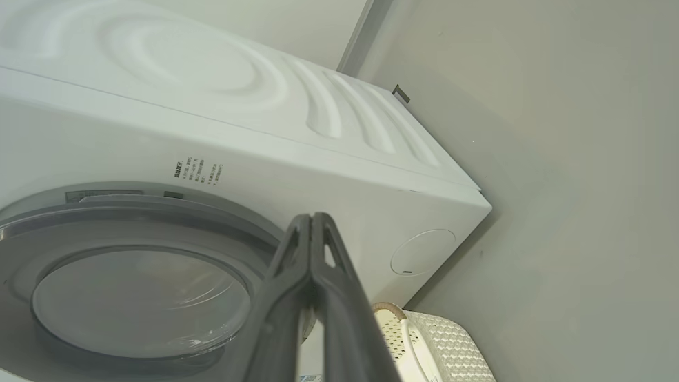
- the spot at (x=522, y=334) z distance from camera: 49.0 centimeters
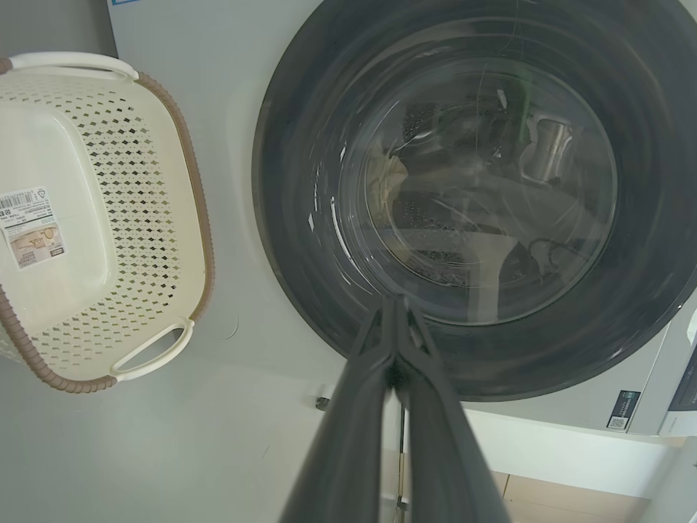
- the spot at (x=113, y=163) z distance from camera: 47.4 centimeters
